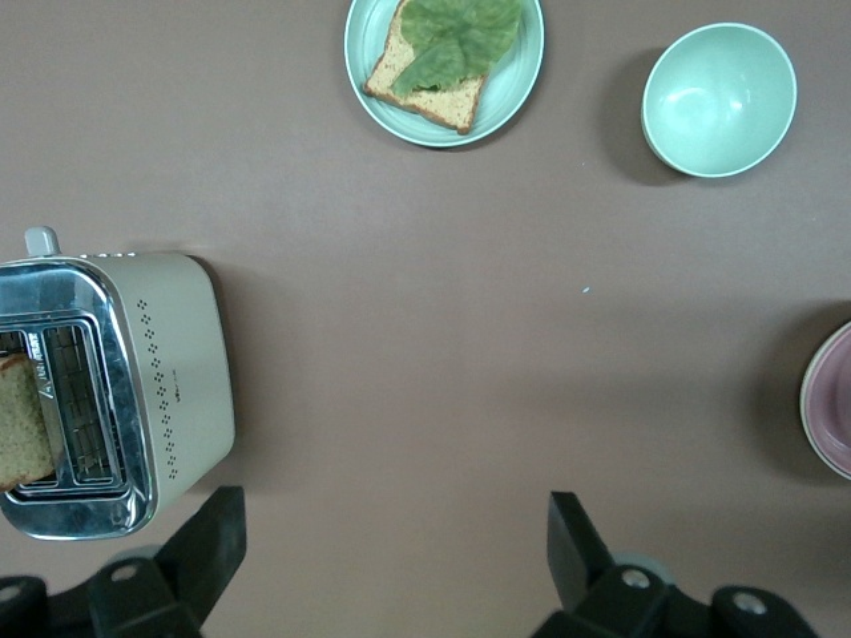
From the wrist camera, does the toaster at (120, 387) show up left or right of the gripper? Left
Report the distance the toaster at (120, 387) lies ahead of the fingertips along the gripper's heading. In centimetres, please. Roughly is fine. 27 centimetres
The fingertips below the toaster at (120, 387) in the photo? Yes
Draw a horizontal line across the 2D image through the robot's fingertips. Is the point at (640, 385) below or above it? Above
